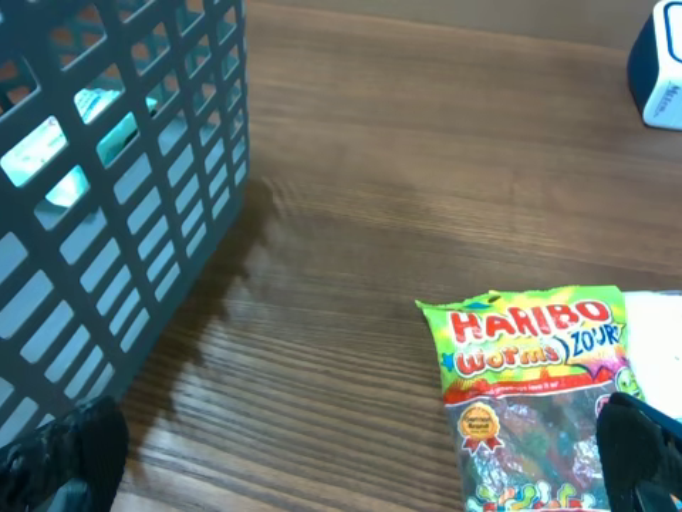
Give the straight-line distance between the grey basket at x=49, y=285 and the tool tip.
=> Close to 168 millimetres.
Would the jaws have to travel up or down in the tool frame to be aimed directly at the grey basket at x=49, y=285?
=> Move down.
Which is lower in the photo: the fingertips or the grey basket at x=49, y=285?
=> In the photo, the fingertips appear lower than the grey basket at x=49, y=285.
